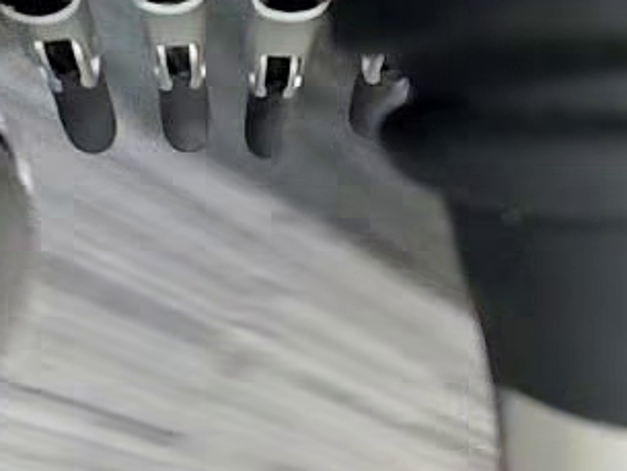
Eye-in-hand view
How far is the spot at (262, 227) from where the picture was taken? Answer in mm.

712 millimeters.

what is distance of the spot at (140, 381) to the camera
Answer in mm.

659 millimeters.

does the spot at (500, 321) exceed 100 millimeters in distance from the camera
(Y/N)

N.

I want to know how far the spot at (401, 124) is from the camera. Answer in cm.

6.9 centimeters.

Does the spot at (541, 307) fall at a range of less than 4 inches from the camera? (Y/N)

Y.

